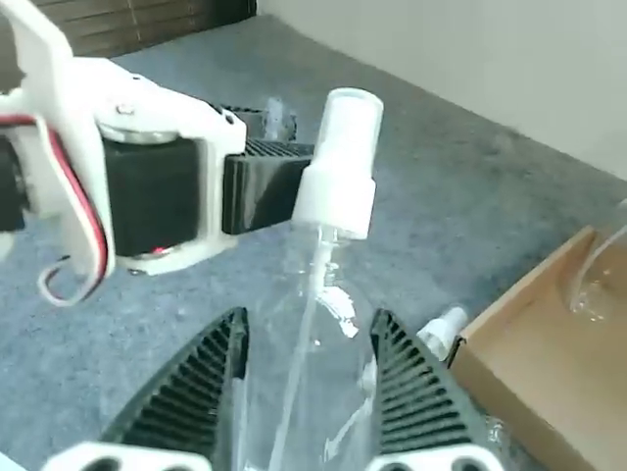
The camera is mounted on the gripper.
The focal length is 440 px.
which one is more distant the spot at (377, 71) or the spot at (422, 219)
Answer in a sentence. My answer is the spot at (377, 71).
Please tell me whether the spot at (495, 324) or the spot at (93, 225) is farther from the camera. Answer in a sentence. The spot at (495, 324) is farther.
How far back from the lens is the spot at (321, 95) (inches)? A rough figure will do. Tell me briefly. Depth: 21 in.
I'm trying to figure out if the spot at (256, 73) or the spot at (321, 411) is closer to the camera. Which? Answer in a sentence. Pretty sure it's the spot at (321, 411).
